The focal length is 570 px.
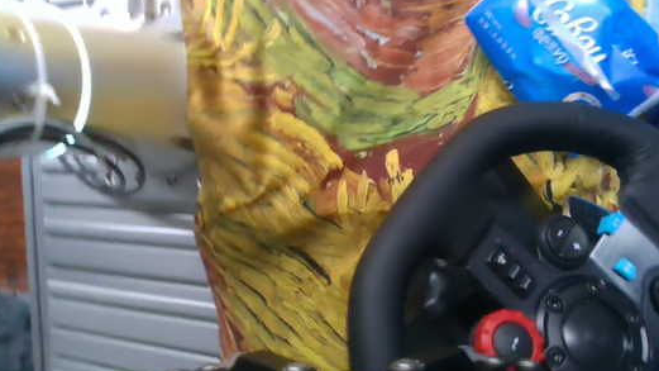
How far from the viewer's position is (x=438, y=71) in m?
0.51

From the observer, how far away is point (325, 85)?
0.56 m

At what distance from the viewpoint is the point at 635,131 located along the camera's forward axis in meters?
0.34

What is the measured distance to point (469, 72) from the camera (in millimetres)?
493

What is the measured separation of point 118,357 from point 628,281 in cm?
62.4

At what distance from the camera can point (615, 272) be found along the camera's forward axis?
0.33 metres

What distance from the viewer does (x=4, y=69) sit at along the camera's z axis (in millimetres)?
419

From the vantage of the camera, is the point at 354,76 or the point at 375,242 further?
the point at 354,76

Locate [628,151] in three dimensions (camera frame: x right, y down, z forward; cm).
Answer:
(18.2, -2.1, 34.1)

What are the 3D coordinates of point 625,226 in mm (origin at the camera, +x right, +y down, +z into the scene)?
(176, 24, 333)

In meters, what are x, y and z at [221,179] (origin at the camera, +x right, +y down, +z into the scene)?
(-0.112, -0.007, 0.605)

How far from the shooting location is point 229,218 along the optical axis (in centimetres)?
59.7

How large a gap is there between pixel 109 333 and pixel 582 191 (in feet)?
1.94

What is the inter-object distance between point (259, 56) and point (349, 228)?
0.647 ft

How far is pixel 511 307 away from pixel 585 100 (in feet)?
0.60

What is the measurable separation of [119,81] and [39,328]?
1.492ft

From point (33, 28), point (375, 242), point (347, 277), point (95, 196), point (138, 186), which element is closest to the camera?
point (375, 242)

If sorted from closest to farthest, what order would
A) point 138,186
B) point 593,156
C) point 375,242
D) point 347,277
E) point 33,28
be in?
1. point 375,242
2. point 593,156
3. point 33,28
4. point 347,277
5. point 138,186

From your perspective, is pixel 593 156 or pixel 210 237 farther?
pixel 210 237

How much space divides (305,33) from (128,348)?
45.0 centimetres

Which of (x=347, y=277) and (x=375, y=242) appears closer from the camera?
(x=375, y=242)

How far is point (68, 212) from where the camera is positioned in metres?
0.76

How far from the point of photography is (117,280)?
0.73 meters
